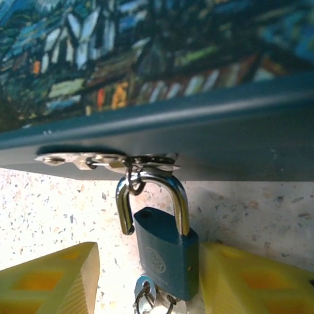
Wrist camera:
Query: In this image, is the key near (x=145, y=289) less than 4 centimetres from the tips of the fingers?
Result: Yep
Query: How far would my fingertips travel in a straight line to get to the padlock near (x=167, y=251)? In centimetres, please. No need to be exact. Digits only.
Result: 2
